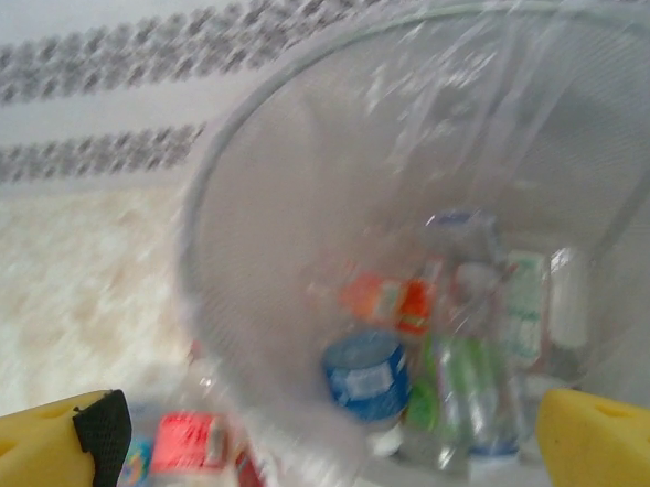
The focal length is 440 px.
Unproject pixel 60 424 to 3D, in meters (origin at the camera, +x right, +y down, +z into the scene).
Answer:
(-0.045, 0.031, 0.074)

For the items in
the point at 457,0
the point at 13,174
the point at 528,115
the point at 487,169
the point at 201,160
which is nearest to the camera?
the point at 201,160

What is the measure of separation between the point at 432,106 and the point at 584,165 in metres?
0.107

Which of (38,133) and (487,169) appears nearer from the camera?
(487,169)

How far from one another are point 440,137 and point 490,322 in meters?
0.141

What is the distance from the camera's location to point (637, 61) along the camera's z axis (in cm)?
21.8

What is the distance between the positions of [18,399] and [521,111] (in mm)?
602

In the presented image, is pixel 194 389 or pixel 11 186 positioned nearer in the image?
pixel 194 389

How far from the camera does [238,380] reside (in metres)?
0.160

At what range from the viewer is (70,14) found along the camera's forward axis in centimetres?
43.0

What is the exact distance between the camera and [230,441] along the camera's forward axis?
0.380m

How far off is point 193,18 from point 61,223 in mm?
407

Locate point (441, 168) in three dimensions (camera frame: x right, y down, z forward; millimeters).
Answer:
(90, -58, 335)

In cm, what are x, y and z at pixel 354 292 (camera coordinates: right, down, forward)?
(2.6, 4.2, 37.2)

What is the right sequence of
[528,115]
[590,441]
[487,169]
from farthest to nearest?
1. [487,169]
2. [528,115]
3. [590,441]

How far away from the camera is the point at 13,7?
1.409 ft

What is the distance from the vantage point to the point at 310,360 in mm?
322

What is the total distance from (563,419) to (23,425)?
0.325ft

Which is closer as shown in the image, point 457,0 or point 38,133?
point 457,0

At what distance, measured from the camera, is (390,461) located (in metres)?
0.318

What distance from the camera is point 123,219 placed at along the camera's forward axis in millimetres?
630

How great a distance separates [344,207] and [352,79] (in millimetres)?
95

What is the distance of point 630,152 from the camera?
245 millimetres
